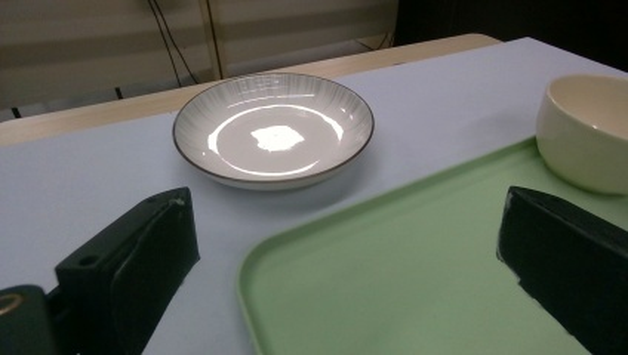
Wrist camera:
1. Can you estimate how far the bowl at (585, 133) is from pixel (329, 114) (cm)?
21.6 centimetres
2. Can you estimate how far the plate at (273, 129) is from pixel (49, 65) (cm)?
128.1 centimetres
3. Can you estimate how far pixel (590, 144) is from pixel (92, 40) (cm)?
144.6 centimetres
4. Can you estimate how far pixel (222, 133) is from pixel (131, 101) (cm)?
19.3 centimetres
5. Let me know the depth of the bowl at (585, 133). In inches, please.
9.5 inches
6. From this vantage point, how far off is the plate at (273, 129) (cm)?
32.6 centimetres
